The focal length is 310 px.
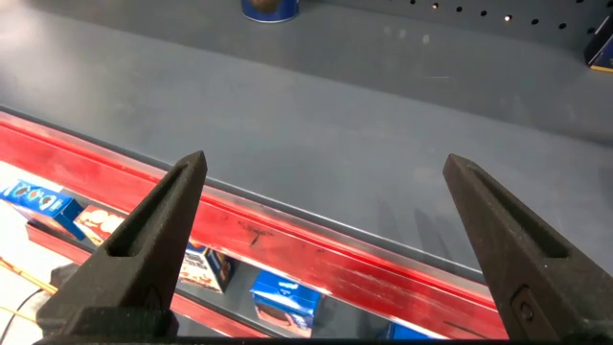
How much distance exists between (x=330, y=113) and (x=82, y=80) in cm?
21.0

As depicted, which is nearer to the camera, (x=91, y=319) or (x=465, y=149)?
(x=91, y=319)

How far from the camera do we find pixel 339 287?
19.3cm

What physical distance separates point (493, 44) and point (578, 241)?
8.03 inches

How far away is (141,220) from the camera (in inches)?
3.37

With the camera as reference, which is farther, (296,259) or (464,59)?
(464,59)

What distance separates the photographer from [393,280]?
0.174 metres

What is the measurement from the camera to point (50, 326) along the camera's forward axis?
0.198 feet

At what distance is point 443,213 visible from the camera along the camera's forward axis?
189mm

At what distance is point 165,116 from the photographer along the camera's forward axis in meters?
0.239

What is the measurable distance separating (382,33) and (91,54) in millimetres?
273

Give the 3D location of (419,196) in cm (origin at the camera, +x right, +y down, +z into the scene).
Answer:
(7.2, 1.6, 19.6)

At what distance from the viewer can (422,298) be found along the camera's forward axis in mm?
173

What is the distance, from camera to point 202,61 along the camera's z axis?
280mm

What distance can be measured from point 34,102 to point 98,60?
61 millimetres

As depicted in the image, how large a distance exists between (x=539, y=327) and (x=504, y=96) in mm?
229

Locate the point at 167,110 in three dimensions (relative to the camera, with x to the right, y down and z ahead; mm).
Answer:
(-105, -46, 243)

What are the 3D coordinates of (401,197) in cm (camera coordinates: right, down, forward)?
(6.1, 1.7, 19.5)

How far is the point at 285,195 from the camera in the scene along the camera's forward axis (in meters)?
0.197

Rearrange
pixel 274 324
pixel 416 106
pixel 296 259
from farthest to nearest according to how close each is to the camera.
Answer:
pixel 274 324, pixel 416 106, pixel 296 259

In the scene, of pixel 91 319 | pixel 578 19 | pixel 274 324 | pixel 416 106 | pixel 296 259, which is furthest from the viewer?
pixel 274 324

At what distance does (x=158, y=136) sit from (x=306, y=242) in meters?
0.132

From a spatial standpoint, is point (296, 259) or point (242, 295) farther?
point (242, 295)
